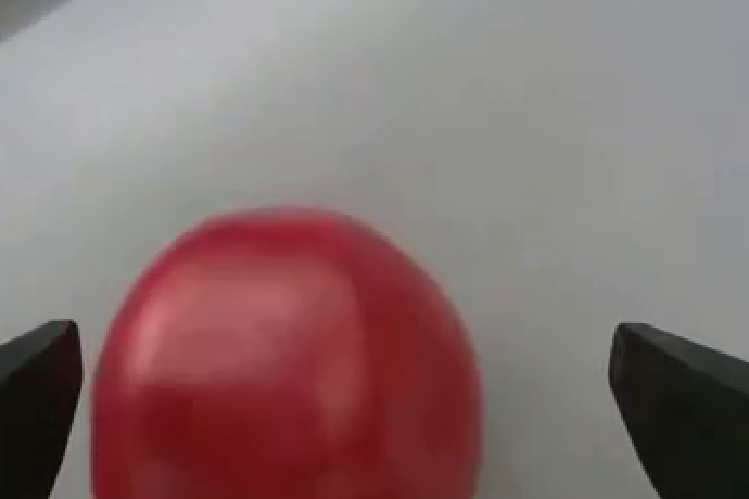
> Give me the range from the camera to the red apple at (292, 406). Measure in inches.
4.5 in.
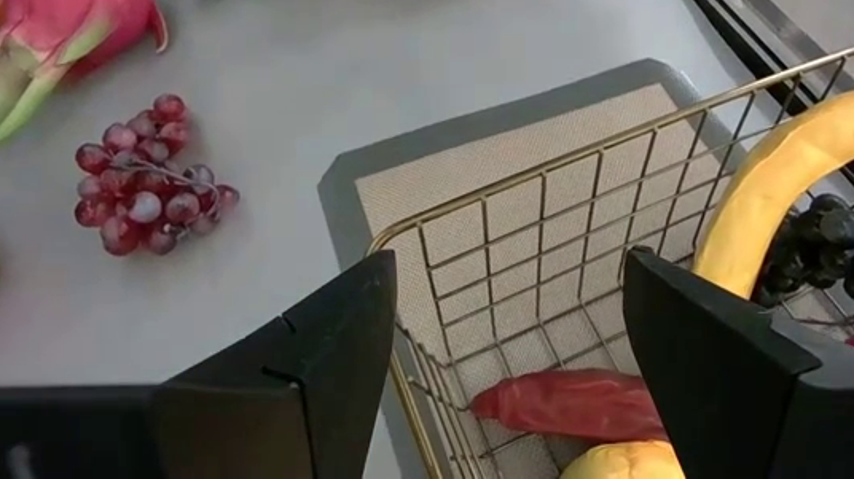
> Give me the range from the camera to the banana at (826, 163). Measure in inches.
9.7 in.
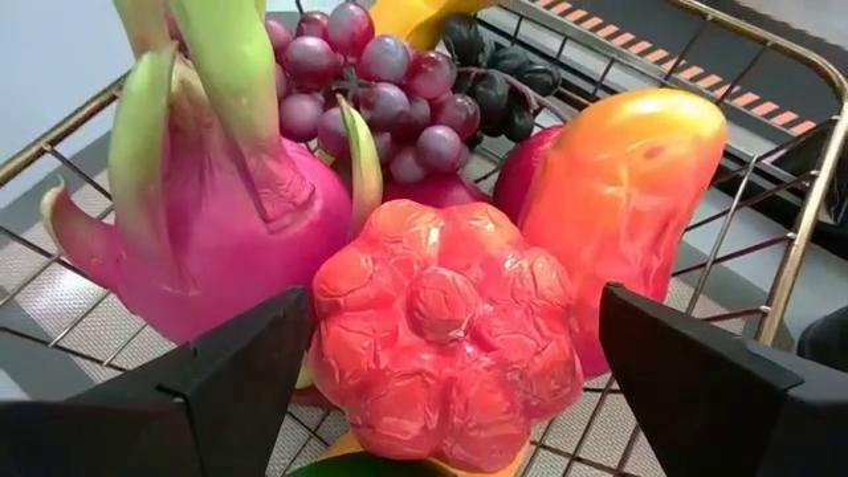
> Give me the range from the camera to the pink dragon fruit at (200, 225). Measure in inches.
4.7 in.
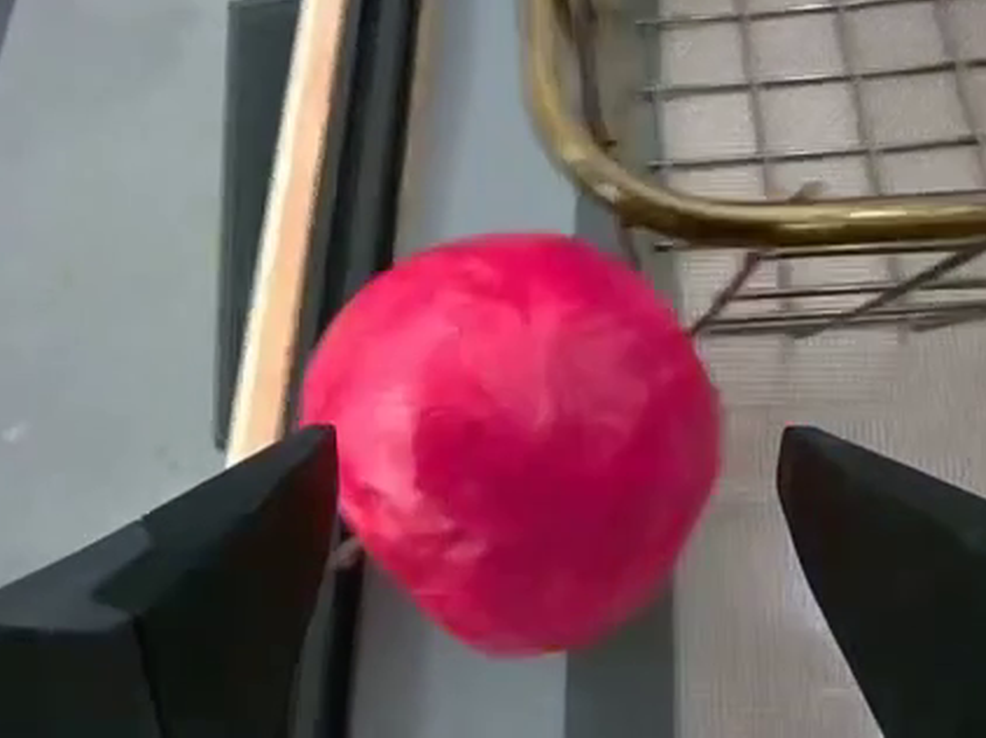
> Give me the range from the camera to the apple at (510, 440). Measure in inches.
4.5 in.
